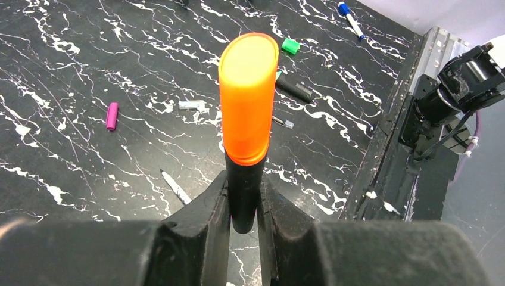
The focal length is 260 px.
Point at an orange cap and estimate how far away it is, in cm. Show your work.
Location: (248, 62)
Opposite edges: (220, 96), (273, 101)
Size in the image = √((273 − 220)² + (101 − 96)²) = 53 px
Actual size ≈ 1.5 cm
Distance = focal length × actual size ÷ size in the image = 260 × 1.5 ÷ 53 = 7.4 cm
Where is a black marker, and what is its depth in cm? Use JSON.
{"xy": [295, 89], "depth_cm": 46.3}
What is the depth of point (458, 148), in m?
0.487
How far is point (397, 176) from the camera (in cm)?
43.9
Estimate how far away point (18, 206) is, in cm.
31.5
